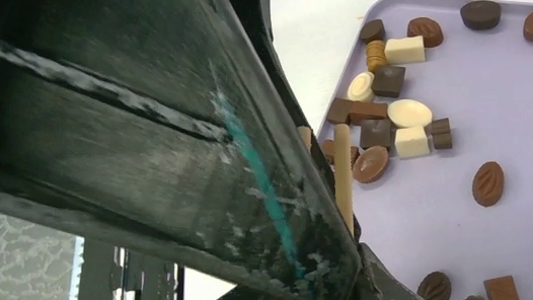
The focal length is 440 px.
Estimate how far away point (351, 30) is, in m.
0.454
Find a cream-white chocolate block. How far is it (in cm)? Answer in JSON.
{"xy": [403, 49], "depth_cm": 40.6}
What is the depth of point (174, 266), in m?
0.426
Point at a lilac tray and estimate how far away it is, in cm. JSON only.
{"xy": [511, 86], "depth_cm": 38.2}
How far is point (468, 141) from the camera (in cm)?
37.8
